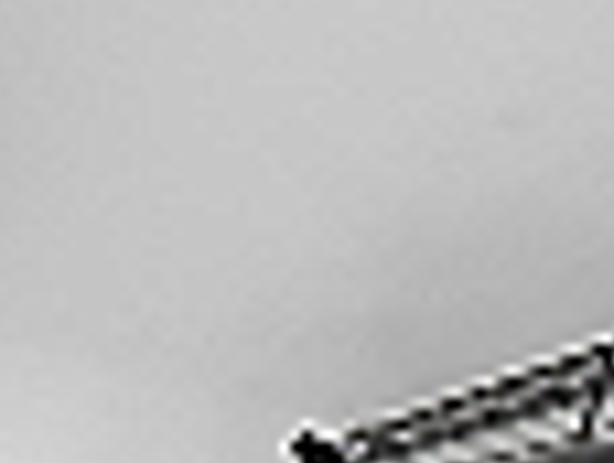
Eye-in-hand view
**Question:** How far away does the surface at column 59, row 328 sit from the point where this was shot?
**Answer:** 979 mm.

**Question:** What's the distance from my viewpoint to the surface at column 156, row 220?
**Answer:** 782 mm.

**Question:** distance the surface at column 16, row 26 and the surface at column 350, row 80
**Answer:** 276 mm.

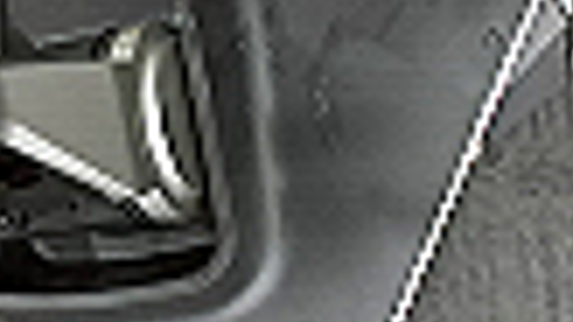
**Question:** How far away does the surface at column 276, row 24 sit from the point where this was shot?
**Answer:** 404 mm.

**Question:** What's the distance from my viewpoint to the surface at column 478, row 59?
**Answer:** 378 mm.

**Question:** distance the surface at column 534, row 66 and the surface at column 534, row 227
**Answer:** 331 mm.

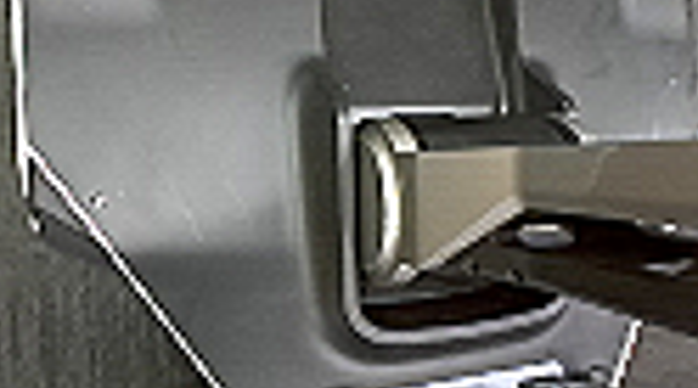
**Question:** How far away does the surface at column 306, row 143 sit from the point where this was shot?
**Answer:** 396 mm.

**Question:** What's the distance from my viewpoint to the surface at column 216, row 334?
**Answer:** 372 mm.

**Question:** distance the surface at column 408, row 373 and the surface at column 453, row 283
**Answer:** 96 mm.

